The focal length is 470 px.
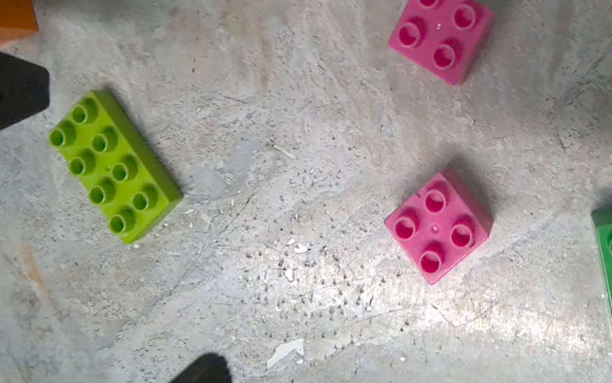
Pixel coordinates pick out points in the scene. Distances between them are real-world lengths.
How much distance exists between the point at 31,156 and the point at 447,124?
0.685 feet

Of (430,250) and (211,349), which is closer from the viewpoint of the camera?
(430,250)

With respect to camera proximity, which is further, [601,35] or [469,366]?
[469,366]

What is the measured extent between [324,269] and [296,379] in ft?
0.168

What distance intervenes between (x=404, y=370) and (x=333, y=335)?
3.6cm

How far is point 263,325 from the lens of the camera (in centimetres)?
25.1

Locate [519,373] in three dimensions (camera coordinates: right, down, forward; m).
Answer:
(0.092, 0.075, 0.202)

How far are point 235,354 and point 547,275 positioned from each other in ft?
0.496

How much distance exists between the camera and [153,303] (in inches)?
10.75

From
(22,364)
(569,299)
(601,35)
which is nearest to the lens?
(601,35)

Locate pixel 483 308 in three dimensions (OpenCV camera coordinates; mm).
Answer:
(77, 48, 204)

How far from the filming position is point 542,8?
0.172 meters

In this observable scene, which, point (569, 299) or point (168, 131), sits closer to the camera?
point (569, 299)

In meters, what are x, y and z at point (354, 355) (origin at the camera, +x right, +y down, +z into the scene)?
(0.024, 0.069, 0.234)

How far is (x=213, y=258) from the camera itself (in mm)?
256

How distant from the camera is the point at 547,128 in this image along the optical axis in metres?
0.179

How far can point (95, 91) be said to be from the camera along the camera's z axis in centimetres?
26.8

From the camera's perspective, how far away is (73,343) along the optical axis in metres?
0.295

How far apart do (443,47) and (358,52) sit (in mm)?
48

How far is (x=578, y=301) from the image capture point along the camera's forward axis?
18.6 cm

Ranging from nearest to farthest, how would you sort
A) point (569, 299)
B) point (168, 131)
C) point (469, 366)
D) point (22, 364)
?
1. point (569, 299)
2. point (469, 366)
3. point (168, 131)
4. point (22, 364)

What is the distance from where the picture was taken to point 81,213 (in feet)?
0.923

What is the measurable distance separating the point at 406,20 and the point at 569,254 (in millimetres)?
114
